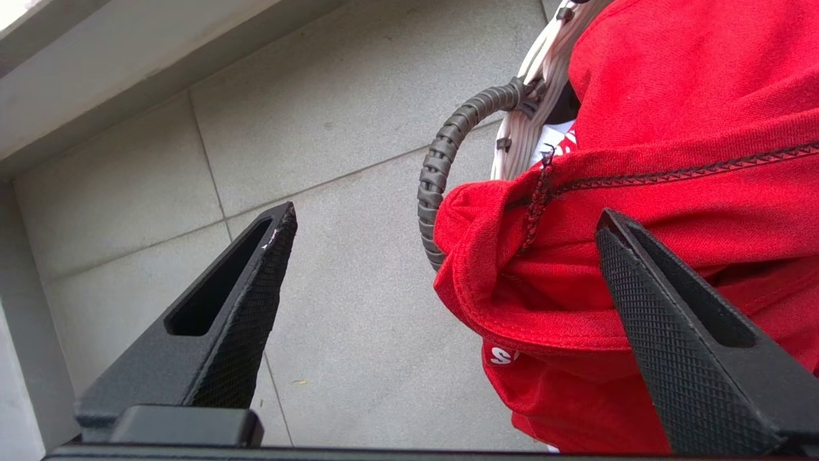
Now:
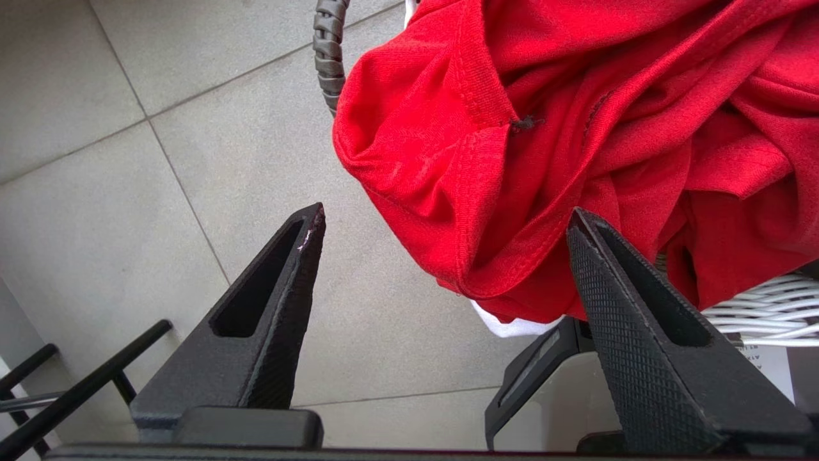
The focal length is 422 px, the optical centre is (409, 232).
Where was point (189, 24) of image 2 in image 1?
[275, 142]
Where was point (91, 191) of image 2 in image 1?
[161, 281]
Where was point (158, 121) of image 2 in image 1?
[234, 222]
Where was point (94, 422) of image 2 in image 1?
out of view
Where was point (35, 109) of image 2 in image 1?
[132, 207]
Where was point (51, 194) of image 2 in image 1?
[127, 282]
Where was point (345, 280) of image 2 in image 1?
[392, 391]
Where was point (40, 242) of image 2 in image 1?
[106, 326]
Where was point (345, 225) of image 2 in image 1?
[397, 334]
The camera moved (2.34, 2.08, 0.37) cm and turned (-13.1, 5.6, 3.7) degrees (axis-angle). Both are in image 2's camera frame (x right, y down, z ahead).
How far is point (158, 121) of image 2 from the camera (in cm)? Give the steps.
Same point in image 1: (234, 222)
Lens distortion: small
Without the rotation = (234, 222) rotated by (13.1, -5.6, -3.7) degrees = (174, 134)
Shift in x = 174 - 158 = 16 px
Pixels from centre = 174 - 409 = -235 px
Depth = (focal length * move right - pixels from centre * move ahead) / shift = (422 * 2.34 - (-235) * 0.37) / 16 = (987.48 - (-86.95)) / 16 = 1074.43 / 16 = 67.2 cm
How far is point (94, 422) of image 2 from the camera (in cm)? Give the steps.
Same point in image 1: out of view, so can't triangulate
Depth by eye: about 102.7 cm
